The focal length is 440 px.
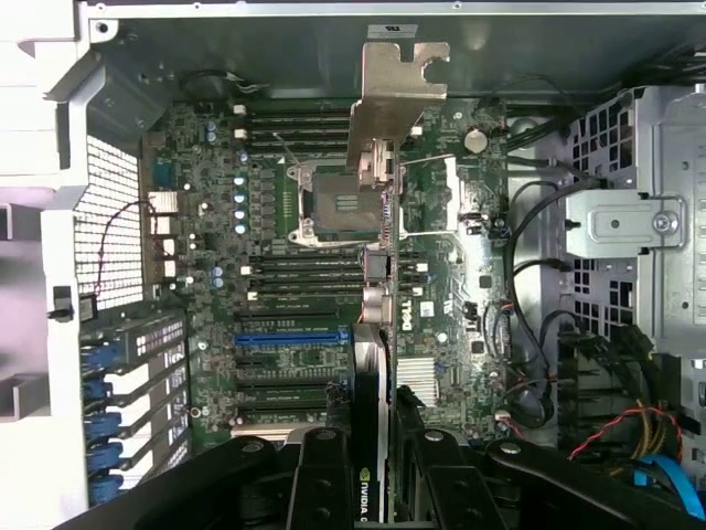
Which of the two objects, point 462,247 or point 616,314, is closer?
point 616,314

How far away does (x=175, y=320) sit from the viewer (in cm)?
35.4

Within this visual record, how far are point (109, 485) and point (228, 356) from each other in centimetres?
13.7

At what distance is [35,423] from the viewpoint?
15.62 inches

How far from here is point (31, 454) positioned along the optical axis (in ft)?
1.303

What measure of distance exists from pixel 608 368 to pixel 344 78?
292mm

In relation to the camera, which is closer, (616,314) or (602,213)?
(602,213)

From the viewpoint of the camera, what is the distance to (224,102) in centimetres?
37.2

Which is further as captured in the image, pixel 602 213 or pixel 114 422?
pixel 602 213

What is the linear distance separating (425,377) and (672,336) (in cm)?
18.8

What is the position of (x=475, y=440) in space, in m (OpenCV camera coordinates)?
(0.111, 0.153, 0.388)

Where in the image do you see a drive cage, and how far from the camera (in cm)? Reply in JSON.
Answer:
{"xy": [623, 221], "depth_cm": 30.6}

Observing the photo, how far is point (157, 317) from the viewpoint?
0.328 meters

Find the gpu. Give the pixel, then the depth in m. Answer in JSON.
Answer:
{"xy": [375, 364], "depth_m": 0.137}

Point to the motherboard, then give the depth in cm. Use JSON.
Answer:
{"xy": [199, 265], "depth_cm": 37.5}

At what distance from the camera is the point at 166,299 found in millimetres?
366

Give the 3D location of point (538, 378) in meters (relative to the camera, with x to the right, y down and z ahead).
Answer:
(0.164, 0.095, 0.379)

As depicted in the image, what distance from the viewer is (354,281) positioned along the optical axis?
380mm

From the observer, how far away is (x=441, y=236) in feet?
1.253

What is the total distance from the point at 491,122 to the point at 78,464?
1.269 ft
